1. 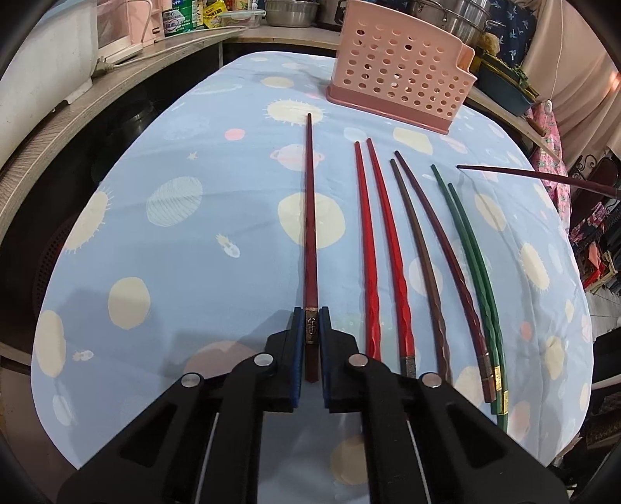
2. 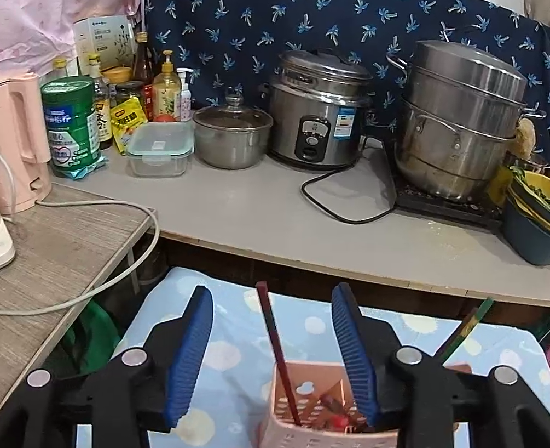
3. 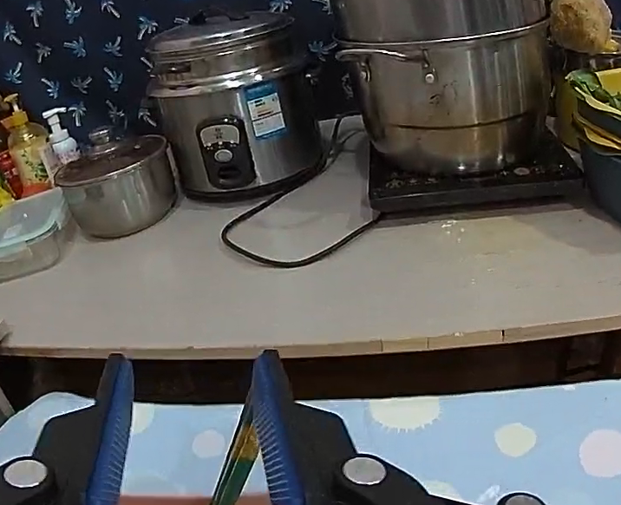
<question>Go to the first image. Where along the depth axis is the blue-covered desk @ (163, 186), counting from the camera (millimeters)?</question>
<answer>Roughly 157 millimetres from the viewpoint.</answer>
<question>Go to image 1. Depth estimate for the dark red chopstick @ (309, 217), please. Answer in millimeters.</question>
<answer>Estimated at 158 millimetres.</answer>
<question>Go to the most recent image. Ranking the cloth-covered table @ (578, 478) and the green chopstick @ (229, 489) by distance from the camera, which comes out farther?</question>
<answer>That's the cloth-covered table.</answer>
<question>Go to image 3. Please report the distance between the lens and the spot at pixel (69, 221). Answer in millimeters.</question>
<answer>Depth: 844 millimetres.</answer>
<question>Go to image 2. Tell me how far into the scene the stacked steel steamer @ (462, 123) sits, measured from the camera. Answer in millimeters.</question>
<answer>Maybe 565 millimetres.</answer>
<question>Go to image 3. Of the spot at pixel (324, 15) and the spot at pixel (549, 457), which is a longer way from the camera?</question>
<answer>Looks like the spot at pixel (324, 15).</answer>
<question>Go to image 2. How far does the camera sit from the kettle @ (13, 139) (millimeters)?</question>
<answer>421 millimetres.</answer>
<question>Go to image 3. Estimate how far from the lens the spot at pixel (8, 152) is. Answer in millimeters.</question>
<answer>That's 889 millimetres.</answer>
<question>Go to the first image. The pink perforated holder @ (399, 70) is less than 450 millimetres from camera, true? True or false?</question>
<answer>True</answer>
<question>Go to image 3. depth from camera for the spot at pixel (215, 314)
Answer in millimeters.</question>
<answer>Around 571 millimetres.</answer>
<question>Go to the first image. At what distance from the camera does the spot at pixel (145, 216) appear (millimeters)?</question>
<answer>I'd estimate 142 millimetres.</answer>
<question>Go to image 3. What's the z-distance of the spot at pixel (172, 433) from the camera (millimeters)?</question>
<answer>About 460 millimetres.</answer>
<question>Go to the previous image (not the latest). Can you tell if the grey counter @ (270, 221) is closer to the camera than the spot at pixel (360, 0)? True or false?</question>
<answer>True</answer>
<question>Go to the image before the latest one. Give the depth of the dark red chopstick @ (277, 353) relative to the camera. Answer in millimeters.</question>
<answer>252 millimetres.</answer>
